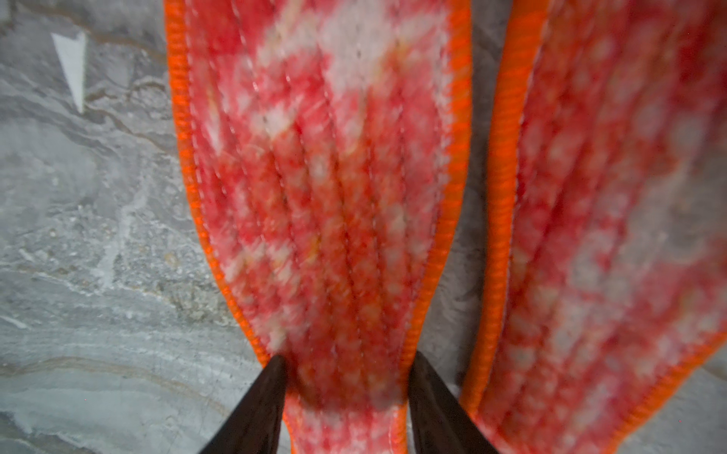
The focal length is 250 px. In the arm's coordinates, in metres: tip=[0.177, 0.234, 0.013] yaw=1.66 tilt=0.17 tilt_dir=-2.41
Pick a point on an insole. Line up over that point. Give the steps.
Insole: pixel (322, 92)
Going straight down, the gripper lands at: (350, 368)
Error right in the image ≈ -0.007 m
Error up in the image ≈ 0.087 m
Image right, in the arm's axes = (cos(yaw), sin(yaw)) = (cos(1.66), sin(1.66)) = (-0.089, 0.996)
Image up, in the arm's axes = (-sin(yaw), cos(yaw)) = (-0.996, -0.089)
Move = error right * image right + error up * image up = -0.007 * (-0.089, 0.996) + 0.087 * (-0.996, -0.089) = (-0.086, -0.015) m
New position = tip + move = (0.177, 0.234) + (-0.086, -0.015) = (0.091, 0.219) m
Length of the move = sqrt((-0.086)^2 + (-0.015)^2) = 0.087 m
Lined up before the move (within 0.02 m)? 0.087 >= 0.02, so no
